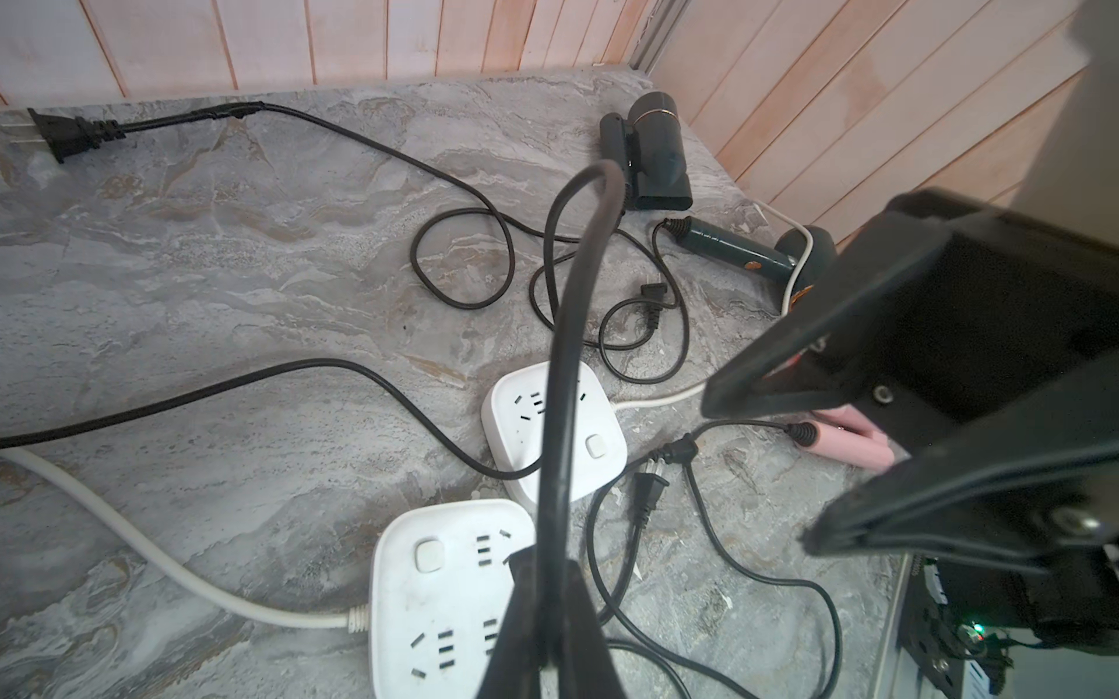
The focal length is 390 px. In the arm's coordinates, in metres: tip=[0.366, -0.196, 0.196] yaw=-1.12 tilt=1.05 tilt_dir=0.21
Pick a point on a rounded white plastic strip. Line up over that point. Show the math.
Rounded white plastic strip: pixel (351, 620)
Where the gripper would land: (446, 593)
Error right in the picture: about -0.045 m
Error up in the picture: about -0.010 m
Picture right, in the arm's axes = (cos(yaw), sin(yaw)) = (cos(-1.12), sin(-1.12)) = (0.436, -0.900)
Picture up, in the arm's axes = (-sin(yaw), cos(yaw)) = (0.900, 0.436)
Move = error right * picture right + error up * picture up = -0.045 * (0.436, -0.900) + (-0.010) * (0.900, 0.436) = (-0.029, 0.036) m
Target = tip + move = (0.366, -0.196) + (-0.029, 0.036) = (0.337, -0.160) m
Distance to move = sqrt((-0.029)^2 + 0.036^2) = 0.046 m
Lined up already (within 0.02 m)? 0.046 >= 0.02, so no
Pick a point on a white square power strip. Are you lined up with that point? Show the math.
White square power strip: pixel (514, 401)
Where the gripper would land: (446, 593)
Error right in the picture: about 0.033 m
Error up in the picture: about 0.112 m
Picture right, in the arm's axes = (cos(yaw), sin(yaw)) = (cos(-1.12), sin(-1.12)) = (0.436, -0.900)
Picture up, in the arm's axes = (-sin(yaw), cos(yaw)) = (0.900, 0.436)
Move = error right * picture right + error up * picture up = 0.033 * (0.436, -0.900) + 0.112 * (0.900, 0.436) = (0.115, 0.019) m
Target = tip + move = (0.366, -0.196) + (0.115, 0.019) = (0.481, -0.177) m
Distance to move = sqrt(0.115^2 + 0.019^2) = 0.117 m
Lined up (within 0.02 m)? 0.117 >= 0.02, so no
